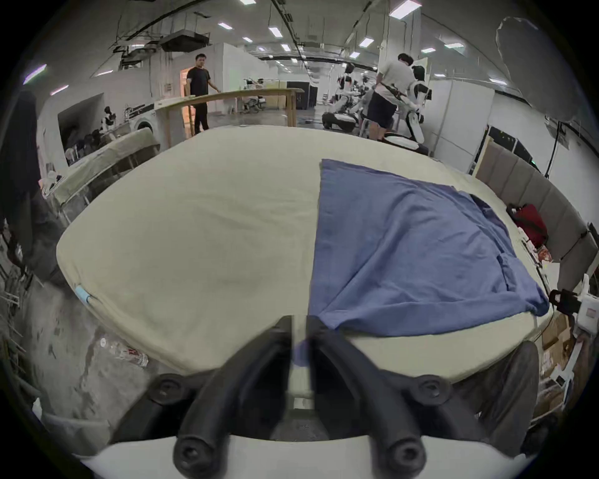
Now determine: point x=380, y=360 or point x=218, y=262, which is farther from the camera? Probably point x=218, y=262.
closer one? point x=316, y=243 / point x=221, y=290 That would be point x=221, y=290.
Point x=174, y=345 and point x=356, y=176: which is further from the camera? Point x=356, y=176 lies farther out.
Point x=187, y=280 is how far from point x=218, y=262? It comes to 4.7 cm.
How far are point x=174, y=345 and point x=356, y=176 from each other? They're about 48.0 cm apart.
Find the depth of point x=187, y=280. Roughly 18.9 cm.
